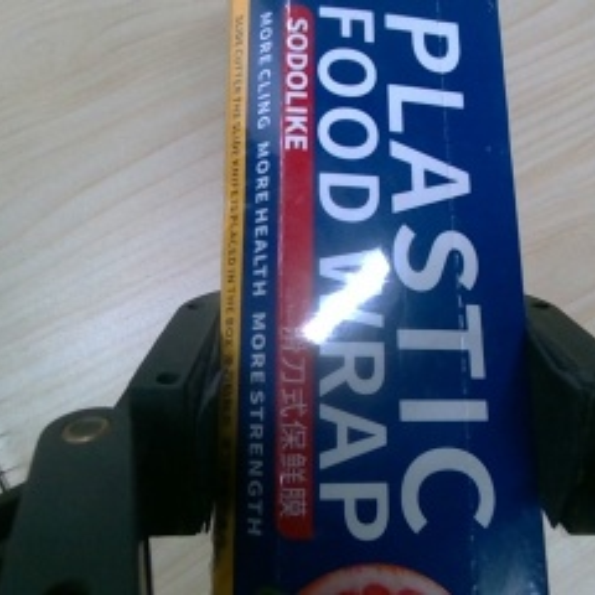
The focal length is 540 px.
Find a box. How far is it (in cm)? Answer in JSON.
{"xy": [380, 492], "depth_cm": 7.9}
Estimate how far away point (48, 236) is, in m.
0.207
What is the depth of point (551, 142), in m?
0.237
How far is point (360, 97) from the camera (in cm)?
9.5
